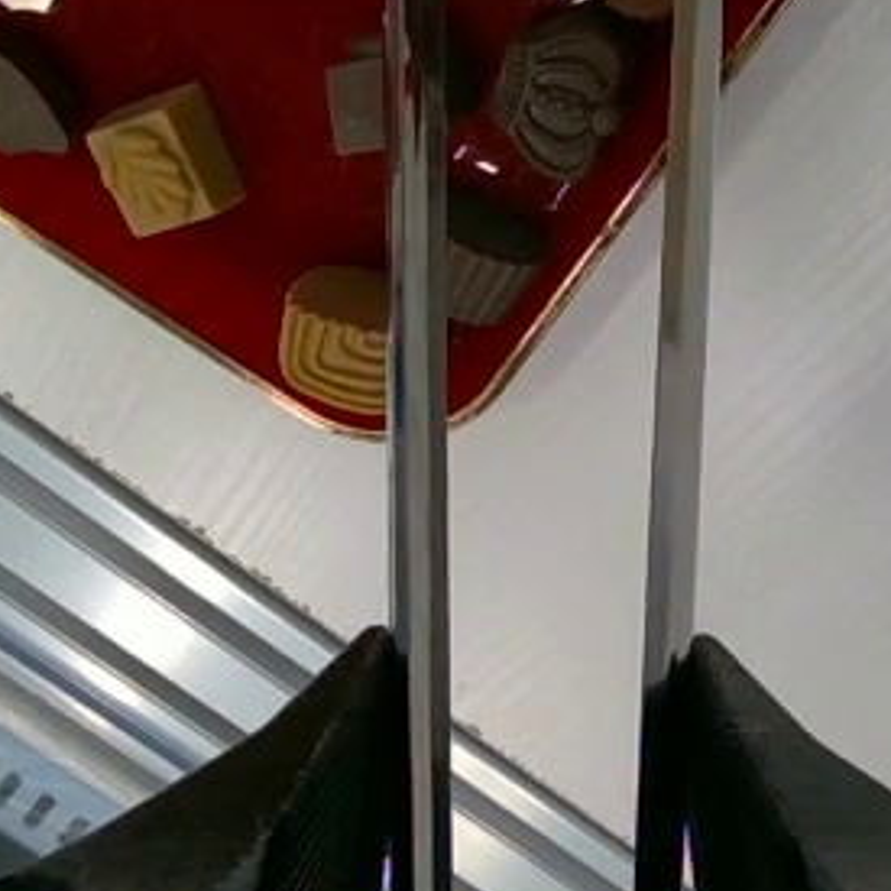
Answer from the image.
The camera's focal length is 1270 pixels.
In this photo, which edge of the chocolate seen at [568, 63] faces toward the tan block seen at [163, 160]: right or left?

left

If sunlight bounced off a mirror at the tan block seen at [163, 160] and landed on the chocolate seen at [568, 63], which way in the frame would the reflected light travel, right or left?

right

